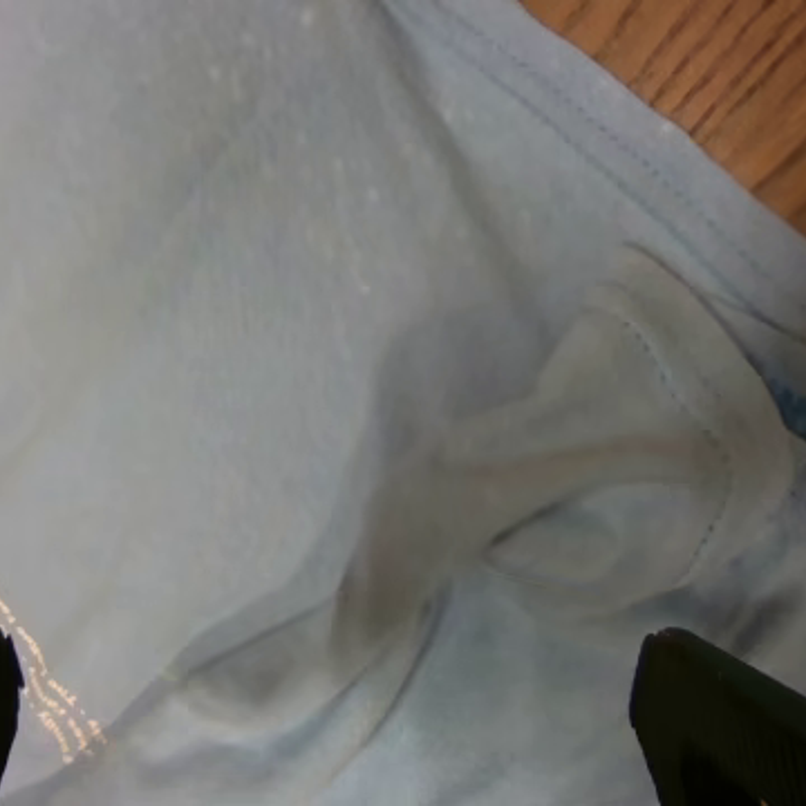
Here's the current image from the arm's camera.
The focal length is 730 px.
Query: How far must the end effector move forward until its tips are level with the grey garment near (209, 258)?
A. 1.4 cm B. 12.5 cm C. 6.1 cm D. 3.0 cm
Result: B
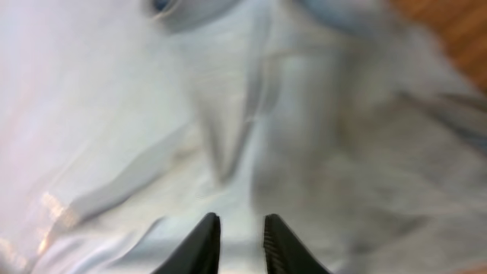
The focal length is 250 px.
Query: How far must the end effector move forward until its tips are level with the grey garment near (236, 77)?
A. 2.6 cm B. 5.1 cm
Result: B
